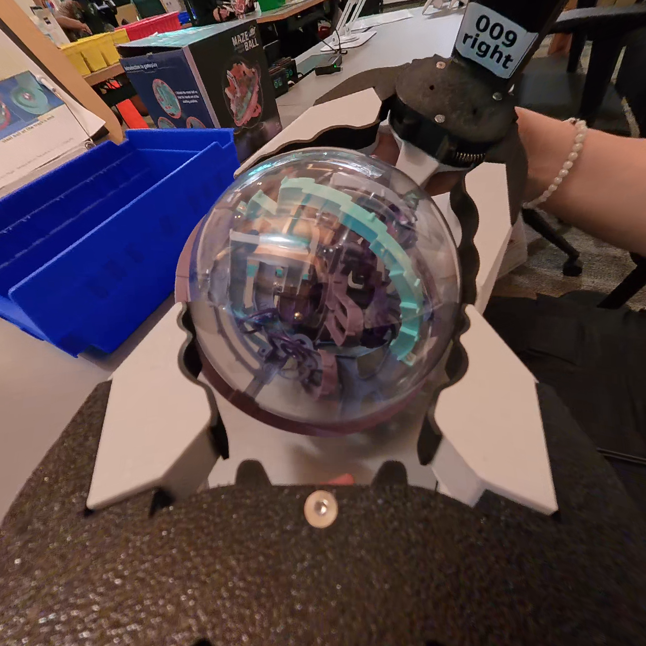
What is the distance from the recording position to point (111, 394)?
0.077 meters

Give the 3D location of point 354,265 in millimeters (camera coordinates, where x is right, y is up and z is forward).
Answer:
(12, 23, 108)

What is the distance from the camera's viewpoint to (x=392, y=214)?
11.3 centimetres

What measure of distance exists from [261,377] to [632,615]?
0.104 m

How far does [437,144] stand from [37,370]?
0.425 m

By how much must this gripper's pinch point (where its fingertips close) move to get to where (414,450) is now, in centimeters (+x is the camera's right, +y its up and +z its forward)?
(6.2, -10.1, 3.1)

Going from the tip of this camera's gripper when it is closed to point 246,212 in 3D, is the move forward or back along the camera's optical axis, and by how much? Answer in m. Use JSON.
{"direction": "back", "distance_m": 0.038}

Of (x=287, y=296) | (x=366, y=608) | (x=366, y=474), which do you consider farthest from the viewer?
(x=366, y=474)

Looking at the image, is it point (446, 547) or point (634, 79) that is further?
point (634, 79)

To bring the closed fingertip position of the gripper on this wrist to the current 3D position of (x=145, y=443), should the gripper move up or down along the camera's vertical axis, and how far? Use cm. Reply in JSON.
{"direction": "down", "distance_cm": 4.3}

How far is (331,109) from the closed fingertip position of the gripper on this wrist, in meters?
0.116

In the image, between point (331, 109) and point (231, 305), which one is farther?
point (331, 109)

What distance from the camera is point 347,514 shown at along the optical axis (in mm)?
49

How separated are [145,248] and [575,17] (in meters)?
0.992

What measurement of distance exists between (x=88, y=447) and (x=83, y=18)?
281.0 centimetres

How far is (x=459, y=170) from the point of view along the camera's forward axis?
0.591 feet

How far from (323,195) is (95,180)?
1.465 feet

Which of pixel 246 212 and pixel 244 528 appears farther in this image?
pixel 246 212

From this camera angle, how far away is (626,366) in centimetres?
24.5

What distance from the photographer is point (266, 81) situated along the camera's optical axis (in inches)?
20.19

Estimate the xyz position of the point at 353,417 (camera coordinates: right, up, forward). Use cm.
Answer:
(1.3, -4.0, 11.6)

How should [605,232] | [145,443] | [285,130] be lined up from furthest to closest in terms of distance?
[605,232]
[285,130]
[145,443]

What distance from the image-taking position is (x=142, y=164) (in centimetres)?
42.9

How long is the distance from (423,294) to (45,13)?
2.570 metres

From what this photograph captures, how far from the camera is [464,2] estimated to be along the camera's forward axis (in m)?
1.101

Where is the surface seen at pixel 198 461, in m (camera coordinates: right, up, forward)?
(-0.030, -0.033, 0.065)

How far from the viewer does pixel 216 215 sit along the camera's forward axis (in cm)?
12.0
